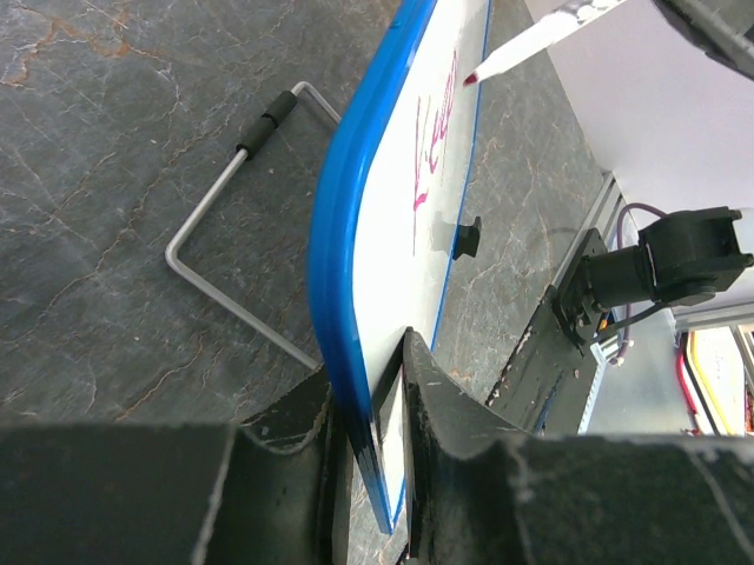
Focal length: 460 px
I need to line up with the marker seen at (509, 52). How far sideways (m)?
0.048m right

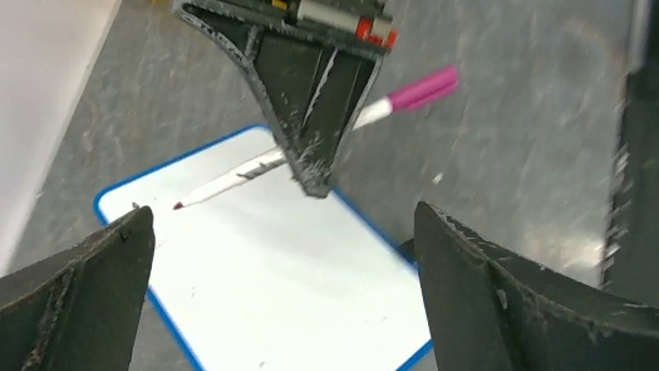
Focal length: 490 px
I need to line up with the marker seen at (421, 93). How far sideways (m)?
0.069m right

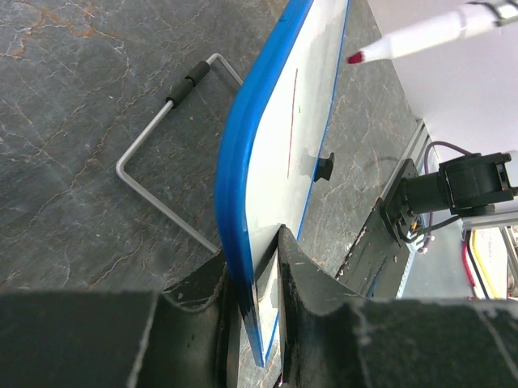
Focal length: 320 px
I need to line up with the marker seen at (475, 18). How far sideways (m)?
0.066m right

